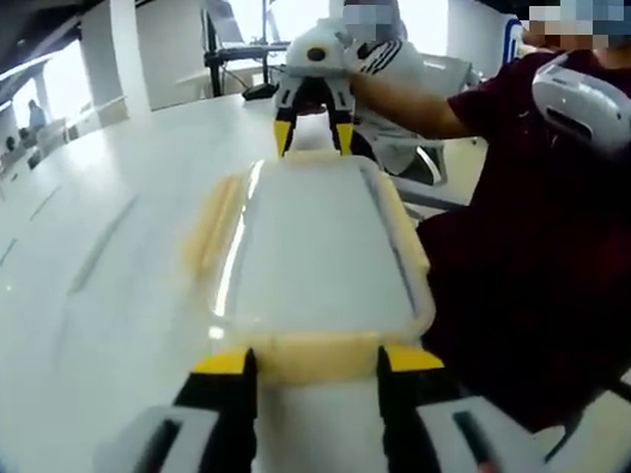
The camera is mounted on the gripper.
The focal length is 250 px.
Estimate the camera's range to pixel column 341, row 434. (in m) 0.09 m
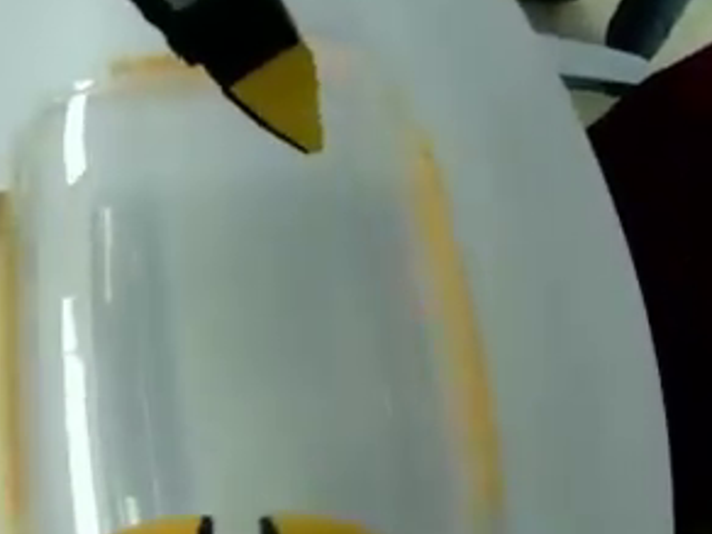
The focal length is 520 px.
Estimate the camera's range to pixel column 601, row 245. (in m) 0.25 m
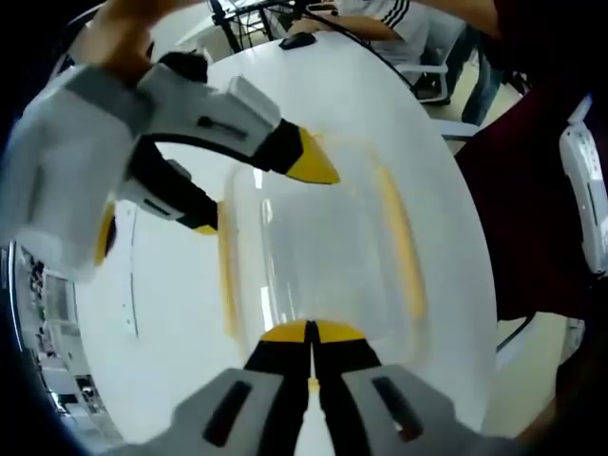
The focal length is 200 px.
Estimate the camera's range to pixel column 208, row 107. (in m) 0.06 m
